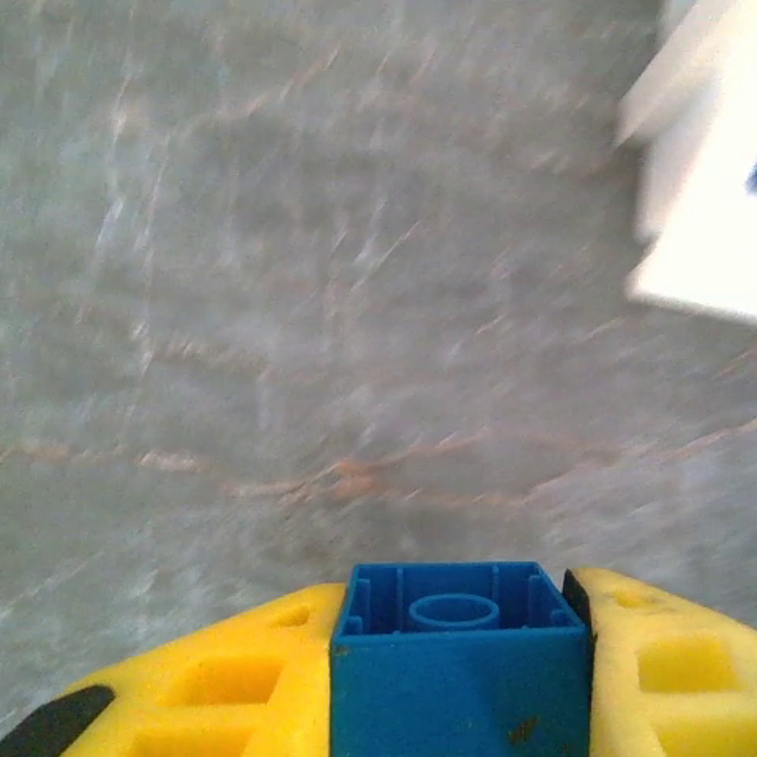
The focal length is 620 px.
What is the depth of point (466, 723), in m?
0.071
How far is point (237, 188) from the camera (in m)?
0.157
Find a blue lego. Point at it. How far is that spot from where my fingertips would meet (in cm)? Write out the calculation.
Where the fingertips would meet: at (466, 609), depth ≈ 9.4 cm
Blue lego: at (461, 658), depth ≈ 7.1 cm
Ahead = object depth - fingertip depth = 7.1 - 9.4 = -2.3 cm
Right of the fingertips ≈ -0.1 cm
Down from the fingertips ≈ -0.3 cm
Total distance = √(ahead² + right² + down²) = √((-2.3)² + (-0.1)² + (-0.3)²) = 2.3 cm
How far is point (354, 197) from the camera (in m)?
0.162
